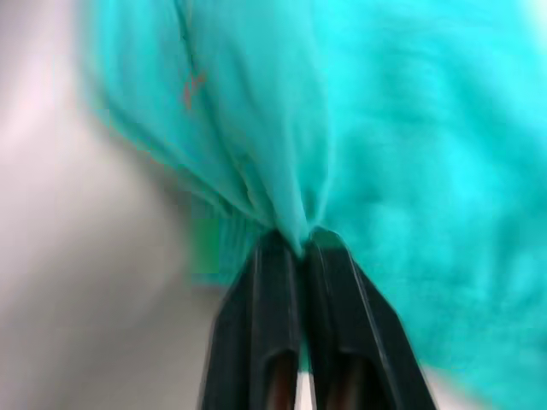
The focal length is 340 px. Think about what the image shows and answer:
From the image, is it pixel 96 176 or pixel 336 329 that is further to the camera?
pixel 96 176

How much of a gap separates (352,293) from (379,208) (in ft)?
0.151

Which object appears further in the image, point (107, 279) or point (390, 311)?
point (107, 279)

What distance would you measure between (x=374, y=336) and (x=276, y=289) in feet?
0.066

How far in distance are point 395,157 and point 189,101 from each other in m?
0.070

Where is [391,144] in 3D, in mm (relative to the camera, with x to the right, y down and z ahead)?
(42, -21, 113)

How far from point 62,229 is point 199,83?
0.064 metres

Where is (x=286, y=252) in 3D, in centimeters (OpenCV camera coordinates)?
(0.4, 1.1, 7.4)

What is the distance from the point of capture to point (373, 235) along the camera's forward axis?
0.330ft

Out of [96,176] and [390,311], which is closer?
[390,311]

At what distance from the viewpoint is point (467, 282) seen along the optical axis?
0.352ft

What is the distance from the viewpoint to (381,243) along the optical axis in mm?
101

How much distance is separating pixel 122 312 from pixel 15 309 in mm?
30

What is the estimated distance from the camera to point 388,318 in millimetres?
63

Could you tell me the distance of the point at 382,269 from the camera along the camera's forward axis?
0.099 metres

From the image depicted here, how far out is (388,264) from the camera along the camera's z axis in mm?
100

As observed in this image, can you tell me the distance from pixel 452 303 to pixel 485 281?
0.015m

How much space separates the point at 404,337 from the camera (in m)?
0.061

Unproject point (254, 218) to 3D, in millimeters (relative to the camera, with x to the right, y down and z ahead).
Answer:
(-5, 4, 92)

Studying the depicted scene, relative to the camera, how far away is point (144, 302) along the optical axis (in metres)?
0.102

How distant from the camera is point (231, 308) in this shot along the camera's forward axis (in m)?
0.065
